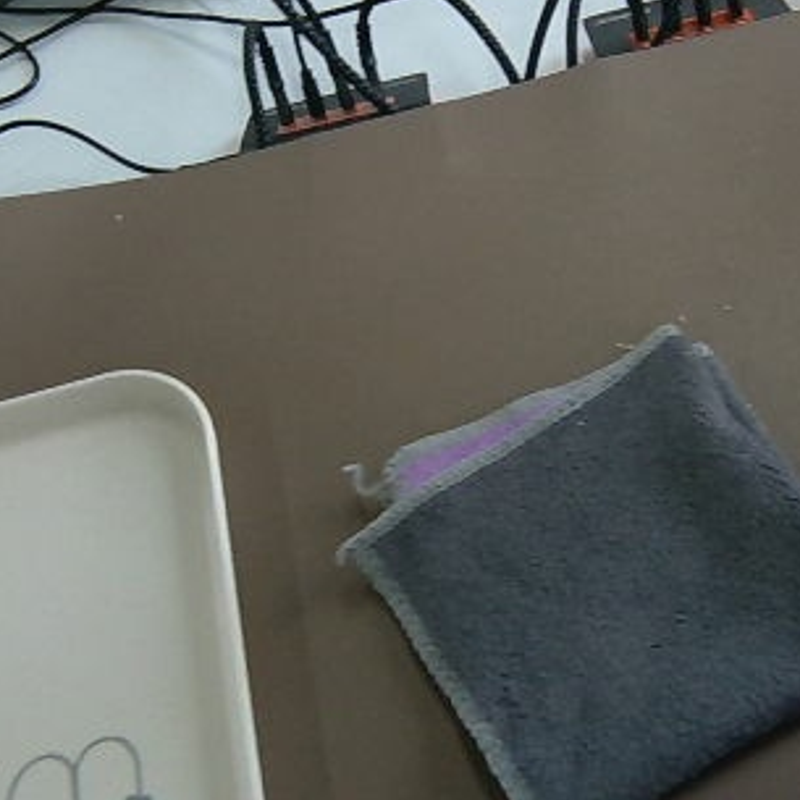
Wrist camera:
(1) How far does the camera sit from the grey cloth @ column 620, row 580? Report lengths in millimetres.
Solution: 359
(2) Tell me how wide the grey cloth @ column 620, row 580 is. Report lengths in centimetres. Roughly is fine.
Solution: 12
